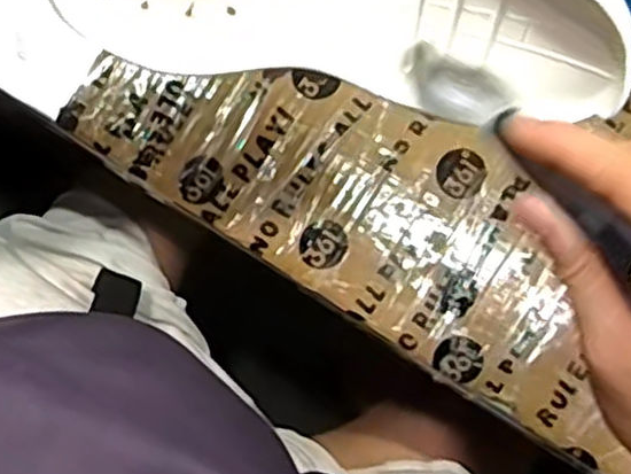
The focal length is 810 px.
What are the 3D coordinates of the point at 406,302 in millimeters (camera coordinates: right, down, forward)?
(57, 43, 556)

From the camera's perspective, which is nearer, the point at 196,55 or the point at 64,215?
the point at 196,55

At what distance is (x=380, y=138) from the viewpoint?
1.832ft

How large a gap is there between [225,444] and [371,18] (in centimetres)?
20.9

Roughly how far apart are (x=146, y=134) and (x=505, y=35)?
264 millimetres

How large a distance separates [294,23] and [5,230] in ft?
1.193

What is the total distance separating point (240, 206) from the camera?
53.9 cm

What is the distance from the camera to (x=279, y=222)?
0.543 meters

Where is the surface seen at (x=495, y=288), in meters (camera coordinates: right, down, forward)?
(0.115, 0.034, 0.565)

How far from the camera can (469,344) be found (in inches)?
22.09

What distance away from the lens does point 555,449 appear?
0.578 metres

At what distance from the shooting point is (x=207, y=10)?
0.347m

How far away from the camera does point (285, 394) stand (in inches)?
47.86

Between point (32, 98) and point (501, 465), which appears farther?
point (501, 465)

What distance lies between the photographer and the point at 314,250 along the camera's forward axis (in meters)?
0.548

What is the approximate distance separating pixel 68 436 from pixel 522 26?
247 mm

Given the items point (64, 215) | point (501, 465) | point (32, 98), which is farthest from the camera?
point (501, 465)

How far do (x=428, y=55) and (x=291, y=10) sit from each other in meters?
0.060

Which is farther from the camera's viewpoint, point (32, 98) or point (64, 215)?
point (64, 215)

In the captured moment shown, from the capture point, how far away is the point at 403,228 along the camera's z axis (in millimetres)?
557

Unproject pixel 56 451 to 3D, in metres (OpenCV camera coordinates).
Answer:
(-0.102, 0.084, 0.304)

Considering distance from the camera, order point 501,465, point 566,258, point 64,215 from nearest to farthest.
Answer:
point 566,258 → point 64,215 → point 501,465
